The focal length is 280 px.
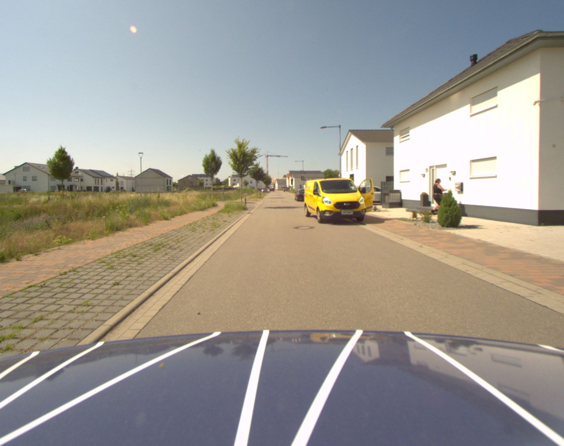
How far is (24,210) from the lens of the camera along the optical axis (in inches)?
748

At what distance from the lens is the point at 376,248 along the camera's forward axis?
7630mm

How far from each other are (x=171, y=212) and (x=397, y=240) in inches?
452

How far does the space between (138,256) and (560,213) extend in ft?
41.4

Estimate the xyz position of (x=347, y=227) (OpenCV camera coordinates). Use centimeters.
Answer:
(269, 12, 1169)

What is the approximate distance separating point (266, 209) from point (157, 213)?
9.59 metres

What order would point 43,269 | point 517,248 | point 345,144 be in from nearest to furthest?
point 43,269 → point 517,248 → point 345,144

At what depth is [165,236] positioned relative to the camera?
9563mm

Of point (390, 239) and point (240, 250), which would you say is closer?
point (240, 250)

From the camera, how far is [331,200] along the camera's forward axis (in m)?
11.5

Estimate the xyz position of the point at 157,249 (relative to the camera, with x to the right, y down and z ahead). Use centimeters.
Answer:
(-340, 70, 744)

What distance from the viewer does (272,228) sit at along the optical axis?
1184 cm

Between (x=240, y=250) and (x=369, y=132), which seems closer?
(x=240, y=250)

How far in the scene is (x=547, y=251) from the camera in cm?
680

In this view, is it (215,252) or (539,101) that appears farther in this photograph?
(539,101)

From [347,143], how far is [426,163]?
54.4 ft

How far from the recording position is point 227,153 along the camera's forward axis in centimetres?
2234

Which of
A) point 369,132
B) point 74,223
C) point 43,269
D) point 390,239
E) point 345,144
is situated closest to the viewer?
point 43,269

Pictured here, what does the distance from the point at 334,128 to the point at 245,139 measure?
295 inches

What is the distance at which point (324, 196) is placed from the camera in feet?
38.9

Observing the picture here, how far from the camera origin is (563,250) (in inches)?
268

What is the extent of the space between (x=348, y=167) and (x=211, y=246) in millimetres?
25392

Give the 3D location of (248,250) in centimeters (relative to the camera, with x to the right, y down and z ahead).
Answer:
(-97, 73, 776)
